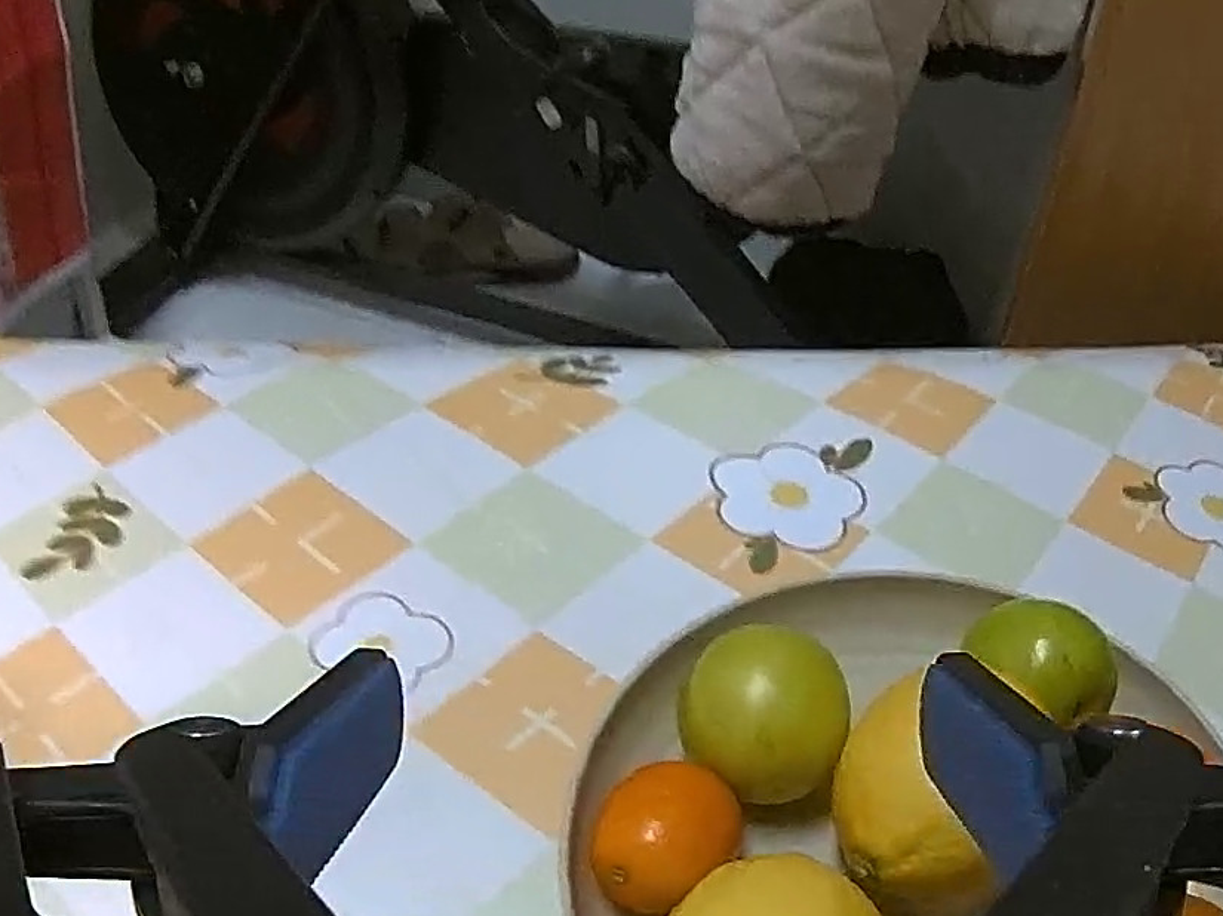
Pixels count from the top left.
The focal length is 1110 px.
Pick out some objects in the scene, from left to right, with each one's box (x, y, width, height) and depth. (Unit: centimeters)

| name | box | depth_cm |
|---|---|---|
| orange fruit | [589, 760, 154, 156] | 25.4 |
| green fruit | [677, 624, 175, 181] | 27.5 |
| green fruit | [962, 599, 156, 127] | 29.2 |

